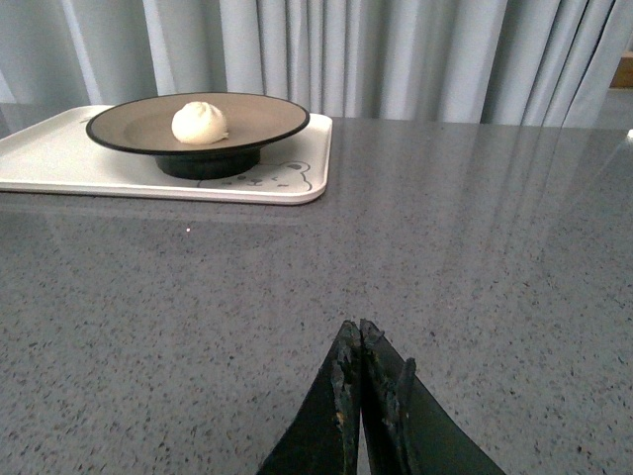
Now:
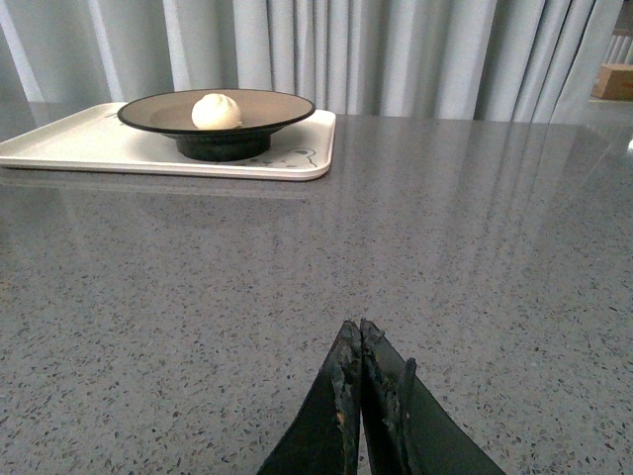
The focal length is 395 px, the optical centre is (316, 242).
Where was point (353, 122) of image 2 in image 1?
[351, 127]
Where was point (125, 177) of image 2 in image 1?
[96, 201]
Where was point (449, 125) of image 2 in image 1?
[454, 130]
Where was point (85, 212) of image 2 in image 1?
[46, 249]
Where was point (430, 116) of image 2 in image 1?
[434, 119]
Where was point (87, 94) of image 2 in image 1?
[64, 93]
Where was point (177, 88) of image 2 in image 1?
[160, 89]
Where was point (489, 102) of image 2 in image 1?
[497, 103]
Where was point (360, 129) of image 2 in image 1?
[359, 135]
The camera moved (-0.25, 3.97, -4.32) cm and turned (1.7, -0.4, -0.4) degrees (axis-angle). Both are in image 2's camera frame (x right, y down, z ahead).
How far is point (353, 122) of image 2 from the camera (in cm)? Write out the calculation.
In image 1: (351, 127)
Lens distortion: small
Without the rotation = (351, 127) rotated by (-1.7, 0.4, 0.4) degrees = (354, 140)
Parallax in y = 140 − 122 = 18 px
Pixels from centre = 140 − 242 = -102 px
Depth = (focal length × move down − pixels from centre × move ahead) / parallax = (395 × 3.97 − (-102) × (-4.32)) / 18 = (1568.15 − 440.64) / 18 = 1127.51 / 18 = 62.6 cm
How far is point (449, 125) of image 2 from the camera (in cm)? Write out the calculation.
In image 1: (454, 130)
Lens distortion: small
Without the rotation = (454, 130) rotated by (-1.7, 0.4, 0.4) degrees = (457, 143)
Parallax in y = 143 − 125 = 18 px
Pixels from centre = 143 − 242 = -99 px
Depth = (focal length × move down − pixels from centre × move ahead) / parallax = (395 × 3.97 − (-99) × (-4.32)) / 18 = (1568.15 − 427.68) / 18 = 1140.47 / 18 = 63.4 cm
